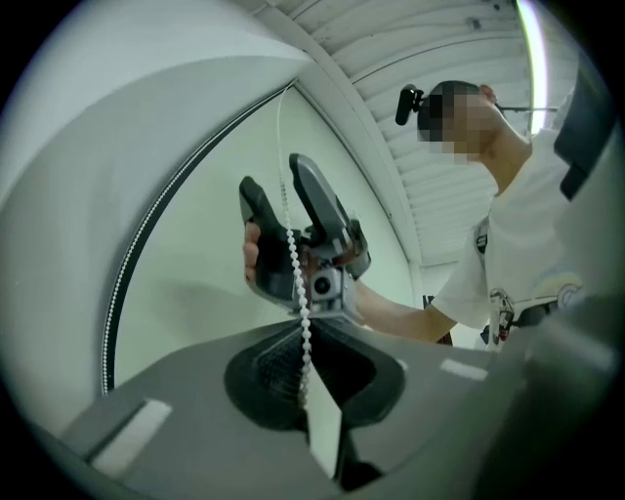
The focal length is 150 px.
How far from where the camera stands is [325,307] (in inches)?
5.43

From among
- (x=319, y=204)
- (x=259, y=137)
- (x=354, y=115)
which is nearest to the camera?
(x=319, y=204)

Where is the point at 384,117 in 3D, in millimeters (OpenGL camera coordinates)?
(630, 1104, -931)

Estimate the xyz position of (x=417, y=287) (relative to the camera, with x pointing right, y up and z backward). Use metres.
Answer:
(1.989, -0.747, -2.330)

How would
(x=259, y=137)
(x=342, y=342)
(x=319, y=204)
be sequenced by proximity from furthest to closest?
1. (x=259, y=137)
2. (x=319, y=204)
3. (x=342, y=342)

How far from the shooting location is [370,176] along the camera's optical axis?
1.208 meters

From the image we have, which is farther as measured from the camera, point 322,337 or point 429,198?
point 429,198

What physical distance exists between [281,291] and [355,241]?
10.0 centimetres

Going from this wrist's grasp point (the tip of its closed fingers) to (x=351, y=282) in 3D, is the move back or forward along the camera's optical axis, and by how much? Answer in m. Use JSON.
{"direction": "forward", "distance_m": 0.041}

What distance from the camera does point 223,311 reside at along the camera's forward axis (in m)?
0.228

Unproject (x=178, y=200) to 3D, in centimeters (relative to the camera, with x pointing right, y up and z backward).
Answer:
(-23.2, 8.2, -20.2)

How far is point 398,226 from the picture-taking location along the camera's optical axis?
5.972 feet

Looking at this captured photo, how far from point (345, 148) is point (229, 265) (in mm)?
1225

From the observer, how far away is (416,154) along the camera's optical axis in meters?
1.144

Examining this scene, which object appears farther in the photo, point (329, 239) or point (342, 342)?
point (329, 239)

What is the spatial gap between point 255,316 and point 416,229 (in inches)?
108.20

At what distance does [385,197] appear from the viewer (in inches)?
55.86

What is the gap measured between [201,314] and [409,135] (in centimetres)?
176.8

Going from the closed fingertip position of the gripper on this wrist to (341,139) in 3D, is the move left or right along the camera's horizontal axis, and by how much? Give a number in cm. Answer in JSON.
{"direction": "right", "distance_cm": 22.6}

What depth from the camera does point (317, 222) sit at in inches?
5.55

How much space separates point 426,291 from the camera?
95.86 inches

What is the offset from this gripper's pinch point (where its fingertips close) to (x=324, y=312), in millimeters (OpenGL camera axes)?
(6, -11, -27)

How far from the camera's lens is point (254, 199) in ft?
0.387

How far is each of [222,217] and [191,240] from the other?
0.251ft

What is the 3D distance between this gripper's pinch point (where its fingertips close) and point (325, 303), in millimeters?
30

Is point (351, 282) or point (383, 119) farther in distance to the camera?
point (383, 119)

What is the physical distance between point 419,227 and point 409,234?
0.811 ft
